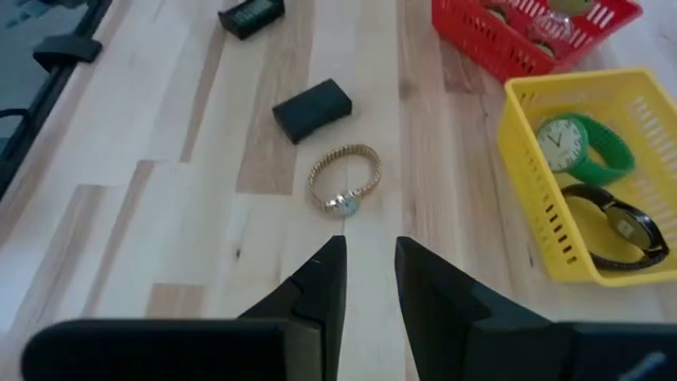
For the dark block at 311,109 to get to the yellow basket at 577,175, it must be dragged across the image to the right.
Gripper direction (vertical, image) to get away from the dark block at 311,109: down.
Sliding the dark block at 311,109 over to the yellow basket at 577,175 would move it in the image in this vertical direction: down.
